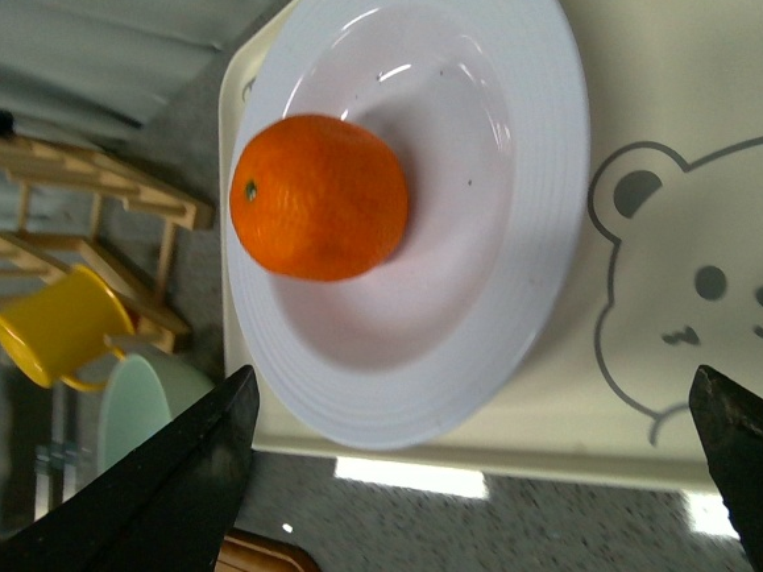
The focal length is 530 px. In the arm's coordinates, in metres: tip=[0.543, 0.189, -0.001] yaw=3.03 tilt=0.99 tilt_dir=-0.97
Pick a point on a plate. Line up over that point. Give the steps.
Plate: at (525, 137)
Spot straight below the gripper: (650, 369)
Error right in the picture ~ -0.028 m
Error up in the picture ~ 0.076 m
Picture right, in the arm's axes = (cos(yaw), sin(yaw)) = (cos(3.03), sin(3.03)) = (-0.994, 0.111)
Picture up, in the arm's axes = (-sin(yaw), cos(yaw)) = (-0.111, -0.994)
Move = error right * picture right + error up * picture up = -0.028 * (-0.994, 0.111) + 0.076 * (-0.111, -0.994) = (0.019, -0.079) m
New position = tip + move = (0.543, 0.189) + (0.019, -0.079) = (0.562, 0.110) m
Length of the move = sqrt(0.019**2 + (-0.079)**2) = 0.081 m
Already lined up (within 0.02 m)? 0.081 >= 0.02, so no
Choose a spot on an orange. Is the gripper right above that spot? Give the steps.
Orange: at (320, 198)
Spot straight below the gripper: (650, 369)
Error right in the picture ~ -0.091 m
Error up in the picture ~ 0.059 m
Picture right, in the arm's axes = (cos(yaw), sin(yaw)) = (cos(3.03), sin(3.03)) = (-0.994, 0.111)
Picture up, in the arm's axes = (-sin(yaw), cos(yaw)) = (-0.111, -0.994)
Move = error right * picture right + error up * picture up = -0.091 * (-0.994, 0.111) + 0.059 * (-0.111, -0.994) = (0.084, -0.069) m
New position = tip + move = (0.543, 0.189) + (0.084, -0.069) = (0.627, 0.120) m
Length of the move = sqrt(0.084**2 + (-0.069)**2) = 0.109 m
Lined up (within 0.02 m)? 0.109 >= 0.02, so no
